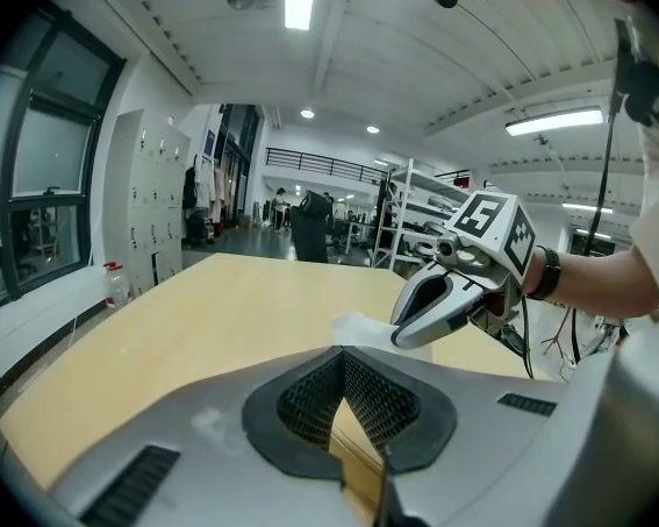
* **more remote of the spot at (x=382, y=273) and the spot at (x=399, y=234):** the spot at (x=399, y=234)
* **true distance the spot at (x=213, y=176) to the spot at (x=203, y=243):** 1.2 m
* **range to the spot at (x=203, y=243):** 2.8 m
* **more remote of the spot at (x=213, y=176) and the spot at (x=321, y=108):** the spot at (x=213, y=176)
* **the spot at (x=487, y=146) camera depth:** 2.0 m
